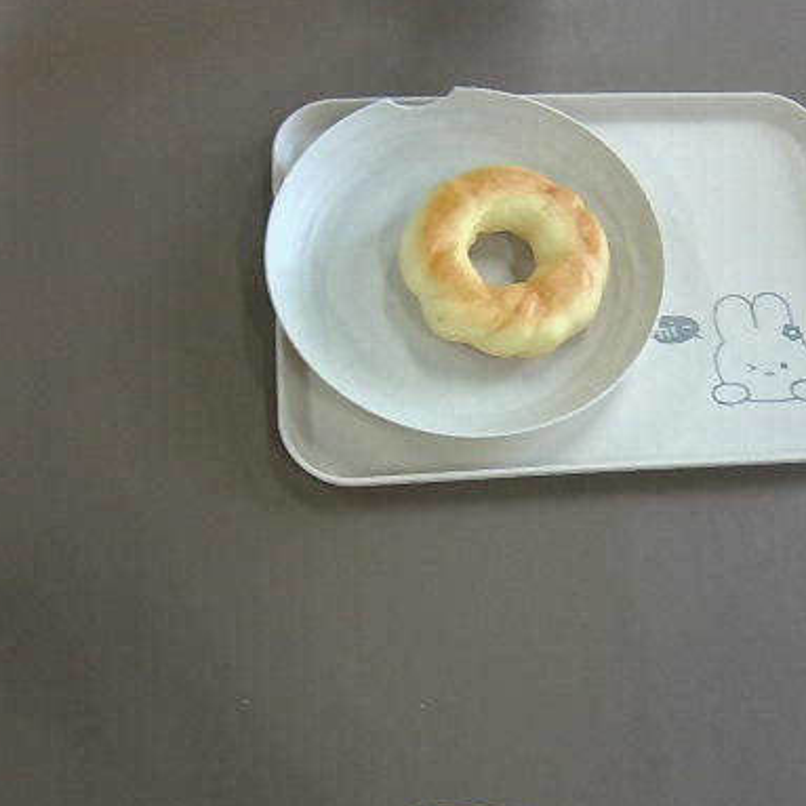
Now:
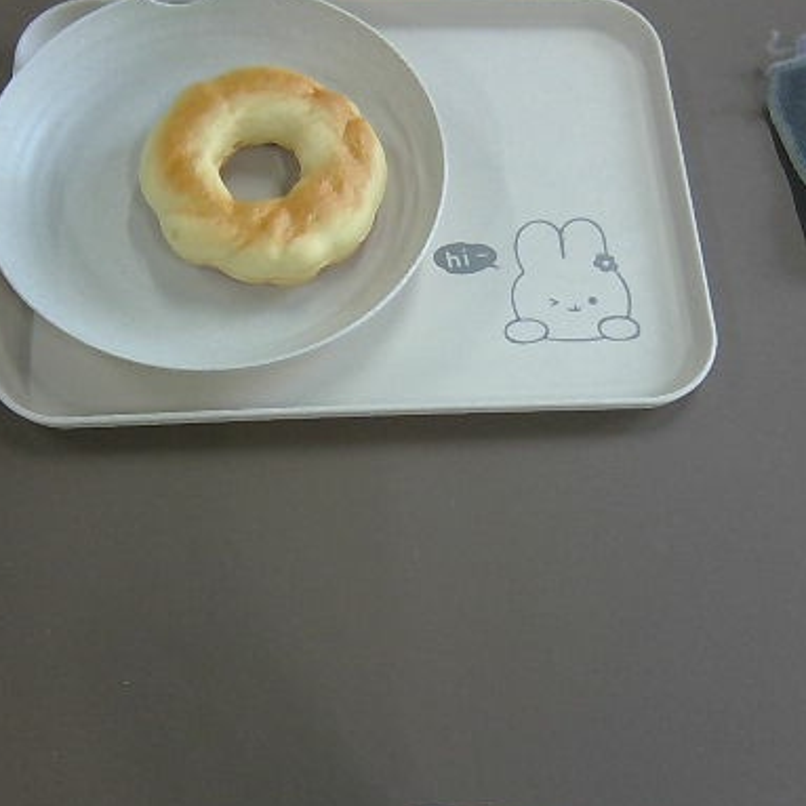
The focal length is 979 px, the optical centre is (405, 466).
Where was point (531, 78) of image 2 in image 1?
[713, 167]
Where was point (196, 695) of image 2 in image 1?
[484, 714]
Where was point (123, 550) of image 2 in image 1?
[408, 590]
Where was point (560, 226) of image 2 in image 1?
[751, 299]
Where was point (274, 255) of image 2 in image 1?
[527, 334]
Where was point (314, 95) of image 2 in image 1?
[548, 191]
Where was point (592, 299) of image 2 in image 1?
[783, 365]
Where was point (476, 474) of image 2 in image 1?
[699, 520]
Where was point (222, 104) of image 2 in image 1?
[470, 200]
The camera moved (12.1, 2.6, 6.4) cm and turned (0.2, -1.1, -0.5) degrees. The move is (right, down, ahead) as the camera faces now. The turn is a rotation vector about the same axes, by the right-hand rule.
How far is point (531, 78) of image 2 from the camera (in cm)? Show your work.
Match in image 1: (713, 167)
Lens distortion: small
With the camera's turn undone = (713, 167) rotated by (-0.2, 1.1, 0.5) degrees = (736, 172)
Disparity in x = 736 - 531 = 205 px
Pixels from centre = 736 - 405 = 331 px
Depth = (focal length * move right - pixels from centre * move ahead) / disparity = (979 * 12.1 - 331 * 6.4) / 205 = (11845.9 - 2118.4) / 205 = 9727.5 / 205 = 47.5 cm
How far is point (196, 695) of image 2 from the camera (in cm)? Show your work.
Match in image 1: (484, 714)
Lens distortion: small
With the camera's turn undone = (484, 714) rotated by (-0.2, 1.1, 0.5) degrees = (501, 719)
Disparity in x = 501 - 196 = 305 px
Pixels from centre = 501 - 405 = 96 px
Depth = (focal length * move right - pixels from centre * move ahead) / disparity = (979 * 12.1 - 96 * 6.4) / 305 = (11845.9 - 614.4) / 305 = 11231.5 / 305 = 36.8 cm
